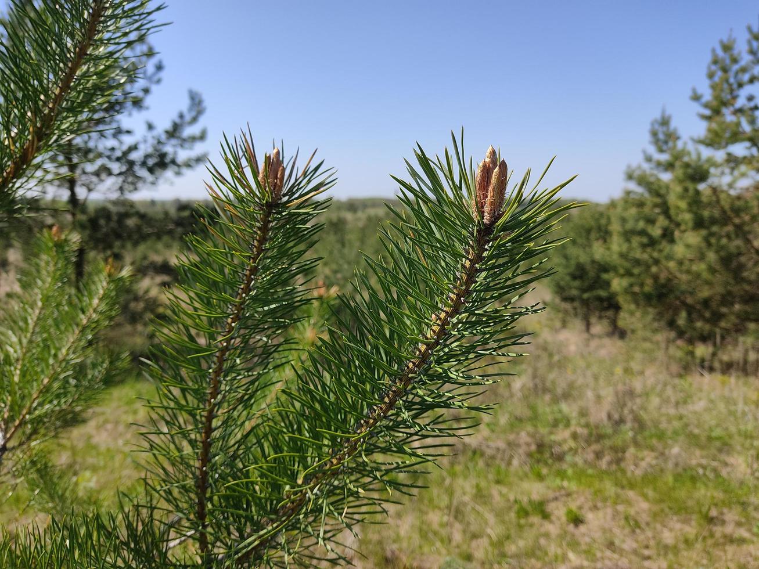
checking depth order, the brown pine bud at (484, 179) or the conifer sprig at (230, 328) nearer the camera?
A) the conifer sprig
B) the brown pine bud
B
So how far is the brown pine bud at (484, 179) from the brown twig at (220, 368)?
A) 16.8 centimetres
B) 26.0 centimetres
C) 40.3 centimetres
A
The brown twig at (220, 368) and the spot at (475, 280): which is further from the camera?
A) the brown twig at (220, 368)
B) the spot at (475, 280)
A
checking depth order, the spot at (473, 314) or the spot at (27, 57) nearer the camera?
A) the spot at (473, 314)
B) the spot at (27, 57)
A
Distance from the spot at (473, 314) to the conifer sprig at (230, 328)?
A) 116.4 centimetres
B) 26.3 centimetres
C) 55.3 centimetres
D) 12.5 centimetres
D
Give the depth of the spot at (72, 65) relative to the camera.
A) 77.7 centimetres
B) 28.0 centimetres
C) 46.7 centimetres
B
